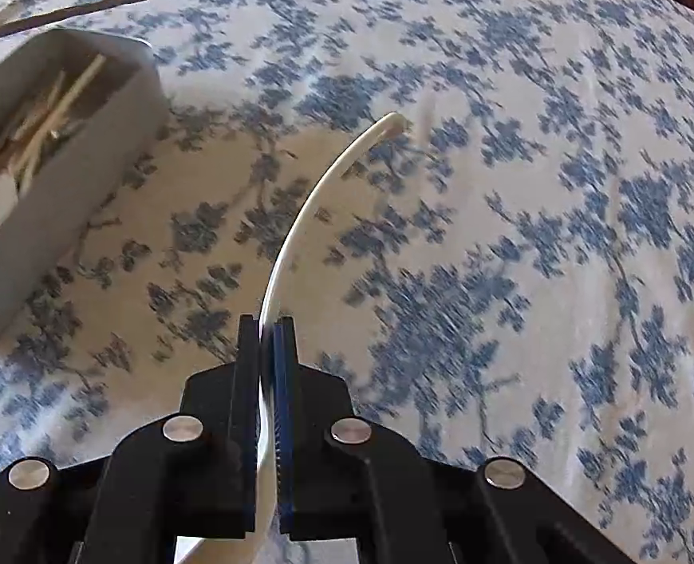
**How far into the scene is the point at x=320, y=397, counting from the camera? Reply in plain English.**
9.6cm.

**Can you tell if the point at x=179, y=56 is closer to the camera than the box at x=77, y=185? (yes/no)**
No.

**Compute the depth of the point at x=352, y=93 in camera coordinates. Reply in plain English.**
Maybe 32.5cm.

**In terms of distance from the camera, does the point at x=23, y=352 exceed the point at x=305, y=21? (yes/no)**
No.

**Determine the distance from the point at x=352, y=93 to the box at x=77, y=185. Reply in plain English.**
The distance is about 19.4cm.

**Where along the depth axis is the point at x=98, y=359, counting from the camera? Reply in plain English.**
About 21.6cm from the camera.

